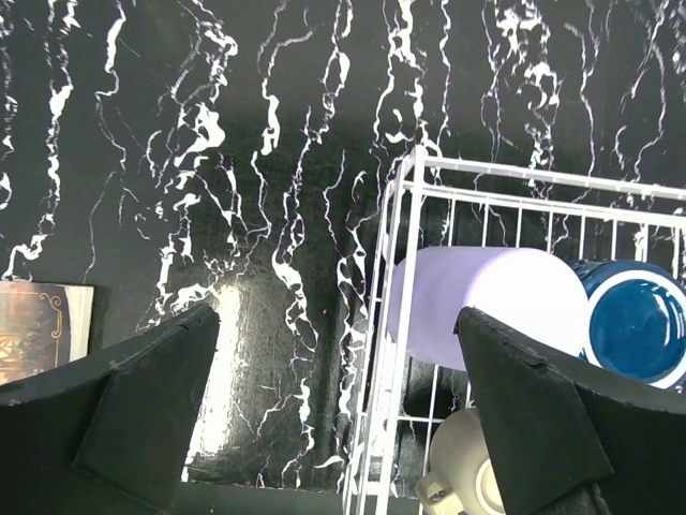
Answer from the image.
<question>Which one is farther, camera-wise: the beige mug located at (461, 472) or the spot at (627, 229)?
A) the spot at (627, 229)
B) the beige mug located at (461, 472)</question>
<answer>A</answer>
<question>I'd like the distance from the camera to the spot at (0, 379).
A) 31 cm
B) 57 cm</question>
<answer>A</answer>
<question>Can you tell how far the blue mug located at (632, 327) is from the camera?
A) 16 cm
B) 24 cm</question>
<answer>B</answer>
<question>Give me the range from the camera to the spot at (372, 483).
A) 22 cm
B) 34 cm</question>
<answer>B</answer>
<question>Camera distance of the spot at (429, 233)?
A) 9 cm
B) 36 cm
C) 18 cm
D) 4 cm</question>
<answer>B</answer>
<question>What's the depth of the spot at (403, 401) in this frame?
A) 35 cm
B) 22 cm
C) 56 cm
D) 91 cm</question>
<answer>A</answer>
